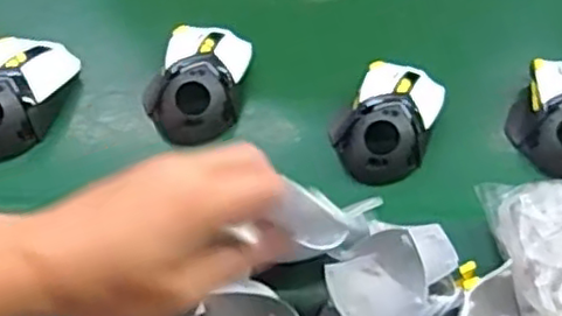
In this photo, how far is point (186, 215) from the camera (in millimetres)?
361

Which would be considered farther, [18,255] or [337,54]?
[337,54]

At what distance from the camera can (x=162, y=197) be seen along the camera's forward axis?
365 mm

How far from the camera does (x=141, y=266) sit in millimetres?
352

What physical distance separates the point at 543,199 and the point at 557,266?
56mm

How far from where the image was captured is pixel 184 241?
364 millimetres

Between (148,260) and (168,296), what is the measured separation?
0.86 inches

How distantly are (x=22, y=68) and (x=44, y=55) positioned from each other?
1.02 inches

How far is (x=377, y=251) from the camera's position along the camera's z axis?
47.1 cm

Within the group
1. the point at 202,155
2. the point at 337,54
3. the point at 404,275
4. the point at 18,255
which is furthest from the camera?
the point at 337,54

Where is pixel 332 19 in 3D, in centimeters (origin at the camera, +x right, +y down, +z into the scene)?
(4.7, -12.4, 68.0)

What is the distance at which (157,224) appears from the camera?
357 millimetres

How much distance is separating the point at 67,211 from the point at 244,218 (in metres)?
0.087

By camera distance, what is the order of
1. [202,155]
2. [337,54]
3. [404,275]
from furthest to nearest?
[337,54] > [404,275] > [202,155]

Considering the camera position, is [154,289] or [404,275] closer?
[154,289]

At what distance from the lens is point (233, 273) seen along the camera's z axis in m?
0.374

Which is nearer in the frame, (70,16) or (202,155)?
(202,155)

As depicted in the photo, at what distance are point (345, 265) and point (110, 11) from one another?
342 mm

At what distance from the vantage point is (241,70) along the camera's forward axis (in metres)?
0.597

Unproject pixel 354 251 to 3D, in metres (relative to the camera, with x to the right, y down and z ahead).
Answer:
(0.047, 0.060, 0.473)

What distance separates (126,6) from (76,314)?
388mm

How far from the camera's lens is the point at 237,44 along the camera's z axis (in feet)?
2.025

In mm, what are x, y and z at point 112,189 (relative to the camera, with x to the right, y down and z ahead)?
(-84, 16, 377)
